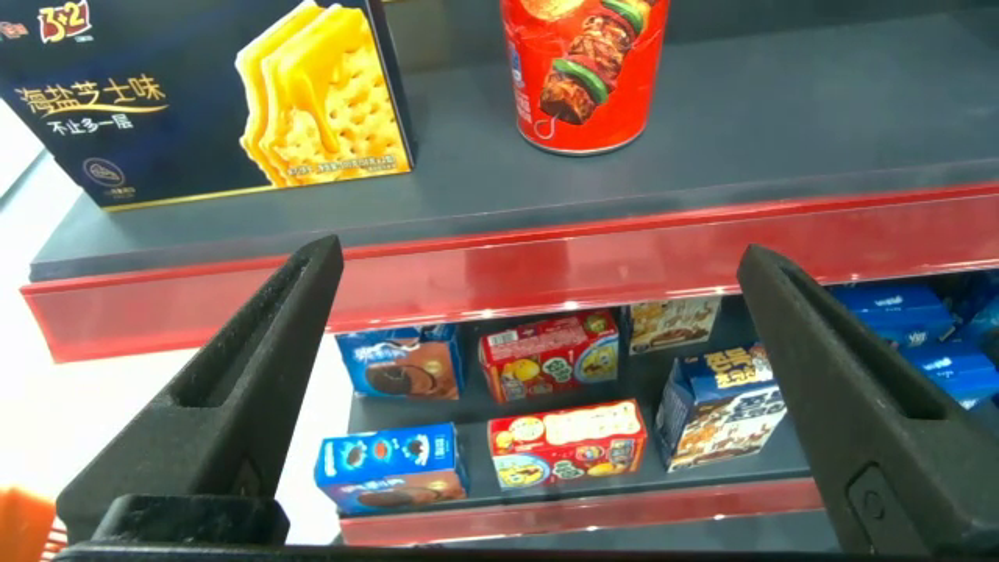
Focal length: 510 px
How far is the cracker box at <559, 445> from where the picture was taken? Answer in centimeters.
That's 47.0 cm.
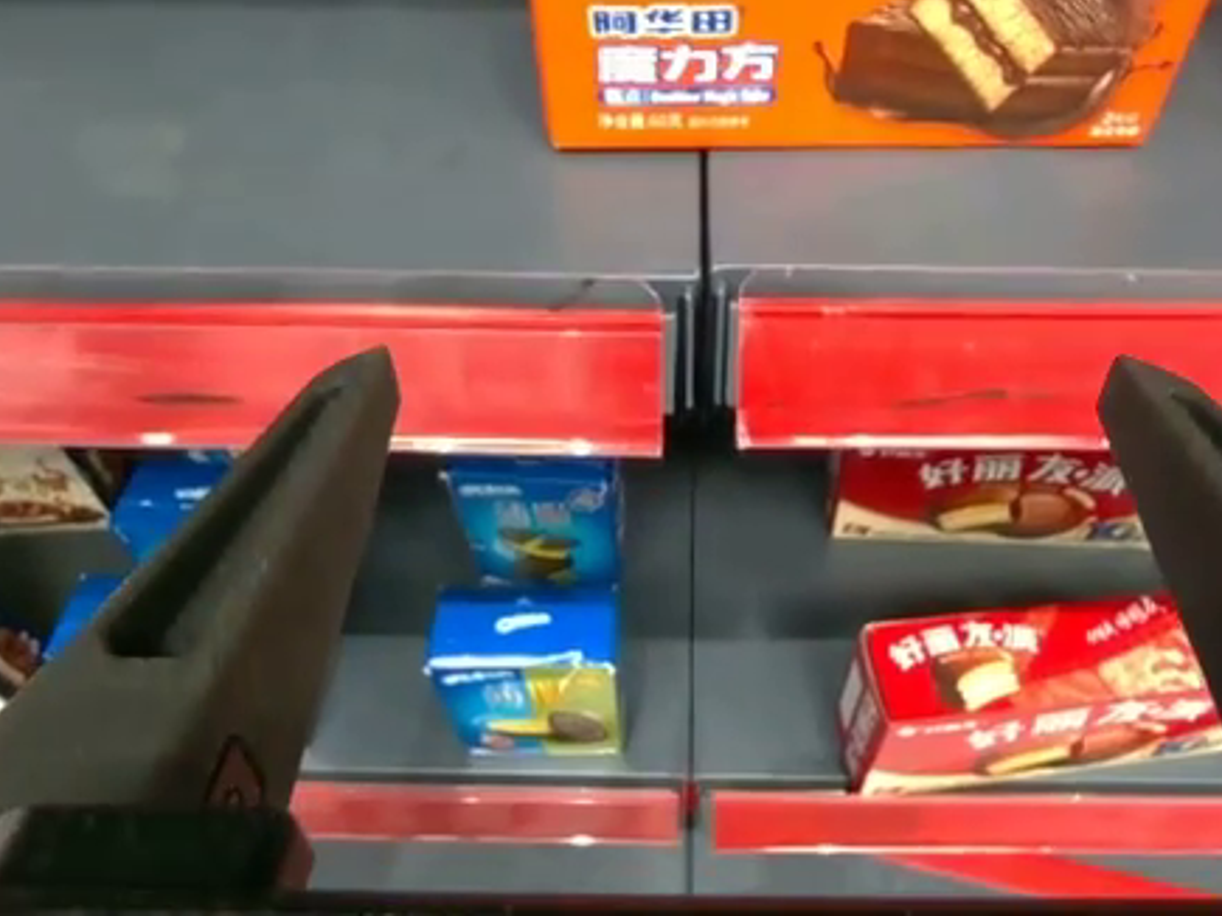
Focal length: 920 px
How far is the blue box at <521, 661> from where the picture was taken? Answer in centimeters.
That's 47.5 cm.
